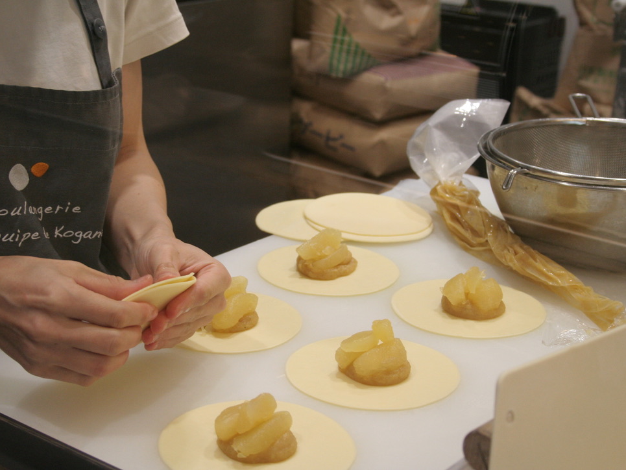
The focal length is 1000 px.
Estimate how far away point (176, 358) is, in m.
0.753
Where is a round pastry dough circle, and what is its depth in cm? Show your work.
Pixel: (364, 396)
Opposite edges: (286, 374), (459, 382)
Size in the image = √((459 − 286)² + (382 − 374)²) = 173 px
Actual size ≈ 12.5 cm
Depth = focal length × actual size ÷ size in the image = 1000 × 12.5 ÷ 173 = 72.3 cm
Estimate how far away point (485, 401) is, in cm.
70.1
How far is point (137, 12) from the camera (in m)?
0.829
